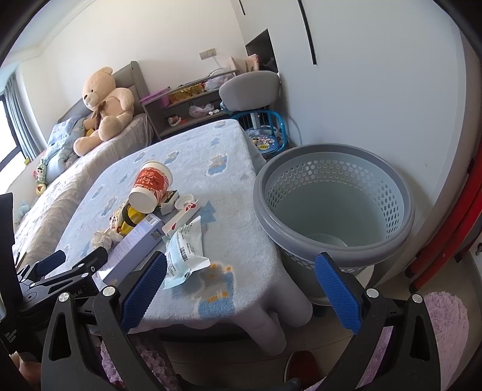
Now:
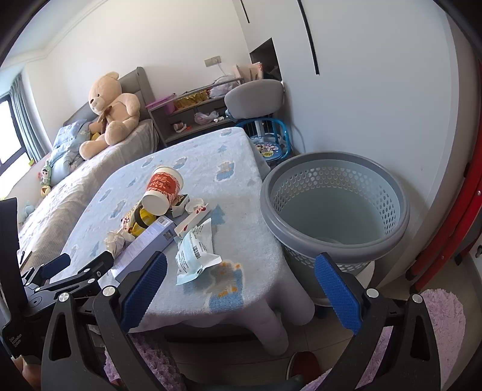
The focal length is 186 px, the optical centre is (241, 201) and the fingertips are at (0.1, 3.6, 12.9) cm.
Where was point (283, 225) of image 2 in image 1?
[277, 224]
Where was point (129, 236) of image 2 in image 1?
[116, 236]
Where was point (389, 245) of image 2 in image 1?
[394, 247]
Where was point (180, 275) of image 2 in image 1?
[168, 278]
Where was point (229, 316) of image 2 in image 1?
[220, 322]
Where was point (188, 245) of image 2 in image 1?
[175, 246]
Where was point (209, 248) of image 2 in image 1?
[198, 250]
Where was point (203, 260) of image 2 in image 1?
[191, 263]
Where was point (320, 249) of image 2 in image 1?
[318, 251]
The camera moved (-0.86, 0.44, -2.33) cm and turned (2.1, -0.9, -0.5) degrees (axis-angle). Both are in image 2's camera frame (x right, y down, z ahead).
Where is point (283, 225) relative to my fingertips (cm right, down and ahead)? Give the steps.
In image 1: (277, 224)
Lens distortion: small
With the camera's turn undone = (277, 224) rotated by (-2.1, 0.9, 0.5) degrees = (280, 231)
Disparity in y = 231 - 225 = 6 px, too small to triangulate
Depth ≈ 23.7 cm
Right of the camera ≈ 5.5 cm
Down from the camera ≈ 3.1 cm
From the fingertips = (right, down, depth) - fingertips = (5.5, 3.1, 23.7) - (0.1, 3.6, 12.9) = (5.4, -0.5, 10.8) cm
Would the fingertips close on that exact spot? no
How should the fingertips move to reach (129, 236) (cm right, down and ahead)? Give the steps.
In image 1: (116, 236)
Lens distortion: too large to triangulate
Depth ≈ 29.5 cm
Right of the camera ≈ -20.8 cm
Down from the camera ≈ 6.6 cm
From the fingertips = (right, down, depth) - fingertips = (-20.8, 6.6, 29.5) - (0.1, 3.6, 12.9) = (-20.9, 3.0, 16.6) cm
Would the fingertips close on that exact spot? no
